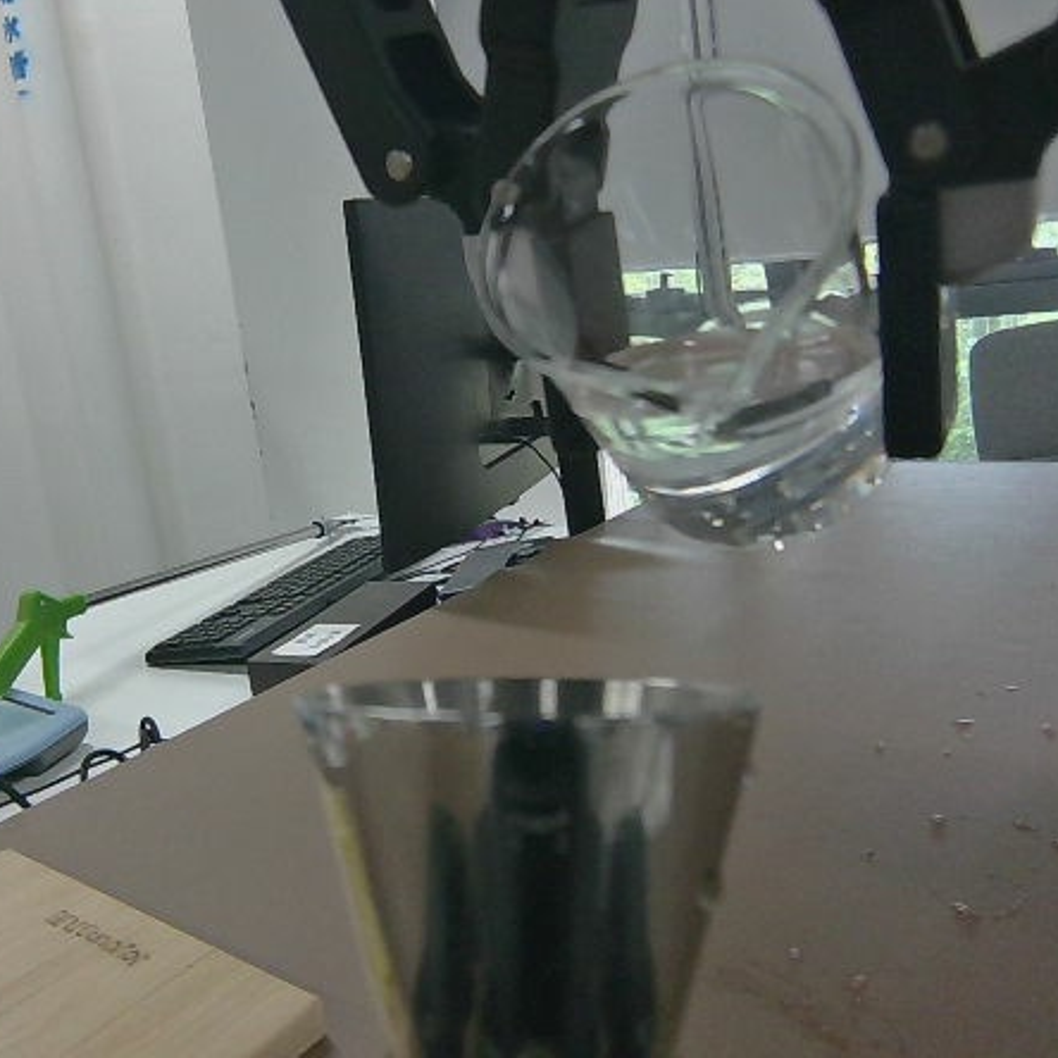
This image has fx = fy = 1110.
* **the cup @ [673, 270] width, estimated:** 5.5 centimeters.
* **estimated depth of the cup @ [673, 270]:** 16.0 centimeters.
